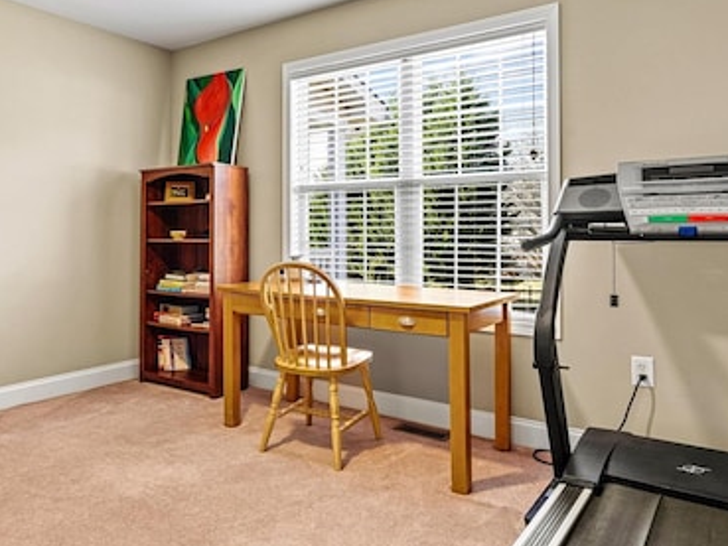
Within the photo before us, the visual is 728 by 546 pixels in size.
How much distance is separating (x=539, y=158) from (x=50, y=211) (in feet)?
9.64

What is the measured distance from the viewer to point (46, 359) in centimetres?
362

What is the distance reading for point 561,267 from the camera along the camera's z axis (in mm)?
2220

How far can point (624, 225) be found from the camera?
7.40ft

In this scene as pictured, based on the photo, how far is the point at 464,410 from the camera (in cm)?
246

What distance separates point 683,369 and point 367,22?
2398mm

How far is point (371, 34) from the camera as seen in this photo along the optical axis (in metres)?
3.37

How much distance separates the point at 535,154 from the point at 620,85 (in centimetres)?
48

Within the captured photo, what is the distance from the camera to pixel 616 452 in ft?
7.37

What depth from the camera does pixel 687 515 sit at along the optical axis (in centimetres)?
189

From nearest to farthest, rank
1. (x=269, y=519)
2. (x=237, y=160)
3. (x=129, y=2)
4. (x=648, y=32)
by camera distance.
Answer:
1. (x=269, y=519)
2. (x=648, y=32)
3. (x=129, y=2)
4. (x=237, y=160)

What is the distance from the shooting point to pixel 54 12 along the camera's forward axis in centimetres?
346

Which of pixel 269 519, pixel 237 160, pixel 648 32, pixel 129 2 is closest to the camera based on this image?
pixel 269 519

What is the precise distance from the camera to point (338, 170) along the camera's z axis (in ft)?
11.9

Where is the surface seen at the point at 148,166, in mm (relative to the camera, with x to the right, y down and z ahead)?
(-1608, -797, 4216)

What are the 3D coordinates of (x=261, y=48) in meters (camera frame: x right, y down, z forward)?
(-0.70, -1.53, 3.84)

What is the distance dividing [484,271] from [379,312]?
2.43ft

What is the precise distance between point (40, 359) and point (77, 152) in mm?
1352

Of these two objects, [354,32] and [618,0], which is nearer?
[618,0]

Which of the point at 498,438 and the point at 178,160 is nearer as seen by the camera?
the point at 498,438

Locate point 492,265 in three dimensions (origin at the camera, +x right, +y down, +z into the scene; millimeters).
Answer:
(645, -52, 3118)

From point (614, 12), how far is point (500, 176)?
0.89 meters

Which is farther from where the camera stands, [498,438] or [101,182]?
[101,182]
